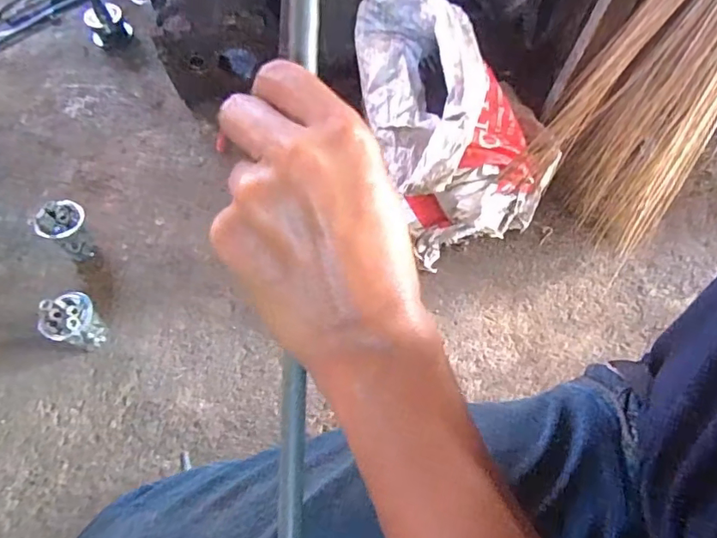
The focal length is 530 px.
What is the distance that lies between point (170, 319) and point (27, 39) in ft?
2.833

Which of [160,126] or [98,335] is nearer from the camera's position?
[98,335]

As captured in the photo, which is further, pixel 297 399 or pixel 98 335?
pixel 98 335

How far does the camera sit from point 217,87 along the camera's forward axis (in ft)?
3.466

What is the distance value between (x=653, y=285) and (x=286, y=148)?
804 mm

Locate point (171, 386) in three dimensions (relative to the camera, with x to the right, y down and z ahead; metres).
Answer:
(-0.282, 0.179, 0.799)

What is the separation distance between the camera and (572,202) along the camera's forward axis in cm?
88.2

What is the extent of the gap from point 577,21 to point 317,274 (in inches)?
42.78

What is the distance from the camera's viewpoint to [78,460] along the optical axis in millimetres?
756

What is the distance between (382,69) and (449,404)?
2.435 feet

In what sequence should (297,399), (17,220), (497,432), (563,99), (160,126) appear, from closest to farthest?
(297,399)
(497,432)
(563,99)
(17,220)
(160,126)

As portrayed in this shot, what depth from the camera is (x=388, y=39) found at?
85.7 cm

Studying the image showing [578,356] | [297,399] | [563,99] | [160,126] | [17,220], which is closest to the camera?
[297,399]

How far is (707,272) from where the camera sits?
0.814m

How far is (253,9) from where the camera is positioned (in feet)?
3.394

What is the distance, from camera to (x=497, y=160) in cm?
78.3

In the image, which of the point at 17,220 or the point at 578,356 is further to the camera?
the point at 17,220

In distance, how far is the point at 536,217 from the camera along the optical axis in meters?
0.894

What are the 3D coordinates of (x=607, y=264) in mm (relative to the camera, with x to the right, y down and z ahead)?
(409, -7, 844)

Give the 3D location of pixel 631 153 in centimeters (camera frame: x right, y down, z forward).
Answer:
(44.1, -18.6, 83.8)

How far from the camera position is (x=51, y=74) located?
1.199 m

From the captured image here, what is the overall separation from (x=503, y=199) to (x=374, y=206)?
652 mm

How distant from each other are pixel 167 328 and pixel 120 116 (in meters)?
0.506
